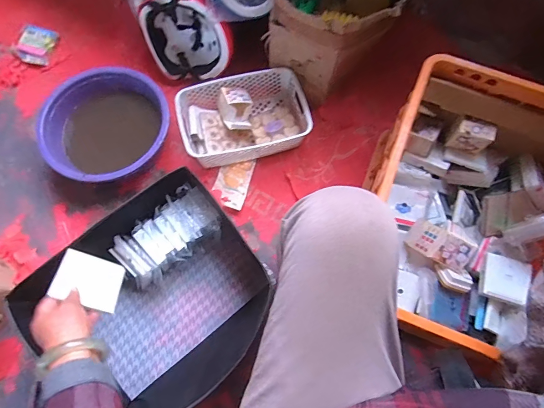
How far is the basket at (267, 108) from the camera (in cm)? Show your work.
Edges: (179, 132), (307, 103)
Physical size: about 32.8 cm
Size in the image = sqrt((307 - 179)^2 + (132 - 103)^2) = 131 px
Focal length: about 340 px
Depth = focal length * physical size / size in the image = 340 * 32.8 / 131 = 85.1 cm
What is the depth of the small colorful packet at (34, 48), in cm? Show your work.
Edges: (43, 27), (27, 63)
Physical size: about 11.0 cm
Size in the image = sqrt((43 - 27)^2 + (63 - 27)^2) = 39 px
Depth = focal length * physical size / size in the image = 340 * 11.0 / 39 = 95.9 cm
